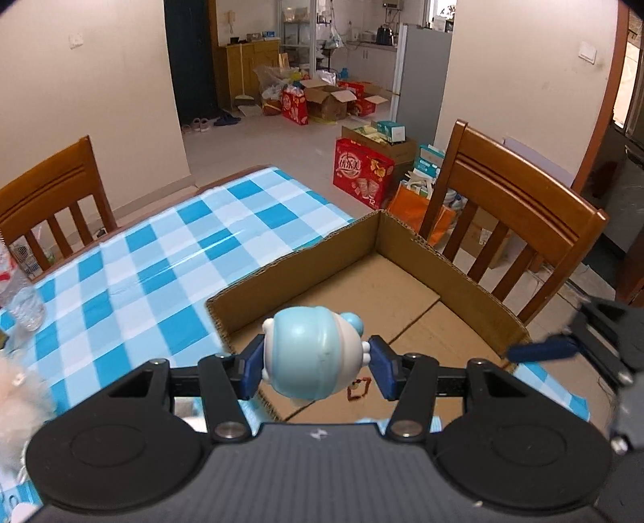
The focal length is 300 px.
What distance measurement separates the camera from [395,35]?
3390 millimetres

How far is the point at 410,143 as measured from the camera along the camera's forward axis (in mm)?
1654

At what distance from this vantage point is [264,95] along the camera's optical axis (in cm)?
317.4

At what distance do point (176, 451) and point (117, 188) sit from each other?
2.148 metres

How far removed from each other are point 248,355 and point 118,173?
207.3 cm

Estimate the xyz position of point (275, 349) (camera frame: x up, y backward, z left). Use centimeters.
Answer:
(-3.3, -12.2, 1.8)

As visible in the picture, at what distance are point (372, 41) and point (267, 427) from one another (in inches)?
200.00

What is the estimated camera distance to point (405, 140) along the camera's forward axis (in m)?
1.677

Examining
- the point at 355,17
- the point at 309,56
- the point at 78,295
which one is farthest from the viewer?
the point at 355,17

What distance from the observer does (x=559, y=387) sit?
0.285 metres

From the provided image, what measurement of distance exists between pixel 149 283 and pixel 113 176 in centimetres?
173.0

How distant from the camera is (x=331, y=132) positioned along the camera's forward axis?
271.9 centimetres

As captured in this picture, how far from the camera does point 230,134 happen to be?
2.691 m

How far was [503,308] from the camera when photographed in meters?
0.287

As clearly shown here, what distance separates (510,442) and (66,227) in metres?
2.252

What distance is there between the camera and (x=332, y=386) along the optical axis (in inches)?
4.82

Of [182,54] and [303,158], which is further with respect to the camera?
[182,54]

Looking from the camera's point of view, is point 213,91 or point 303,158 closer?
point 303,158

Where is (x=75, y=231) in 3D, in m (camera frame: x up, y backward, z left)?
(0.266, -1.519, 1.644)

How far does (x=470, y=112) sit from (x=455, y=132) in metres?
1.085

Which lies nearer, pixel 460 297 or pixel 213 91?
pixel 460 297

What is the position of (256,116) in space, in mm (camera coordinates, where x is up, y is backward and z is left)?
(1774, -3080, 721)

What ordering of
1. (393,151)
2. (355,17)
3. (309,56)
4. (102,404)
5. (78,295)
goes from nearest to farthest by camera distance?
(102,404) < (78,295) < (393,151) < (309,56) < (355,17)
